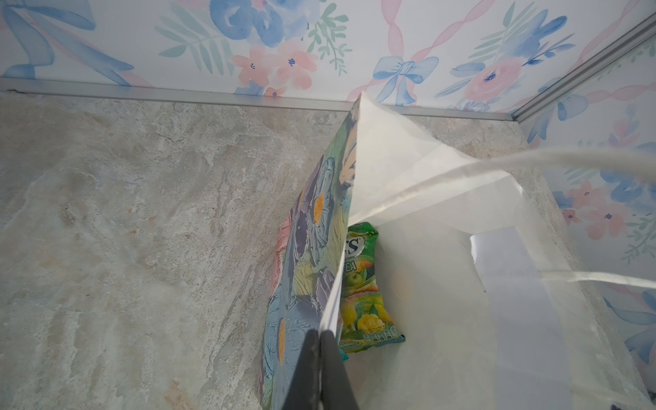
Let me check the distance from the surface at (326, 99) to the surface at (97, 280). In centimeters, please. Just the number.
46.1
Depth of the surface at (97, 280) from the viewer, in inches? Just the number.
10.7
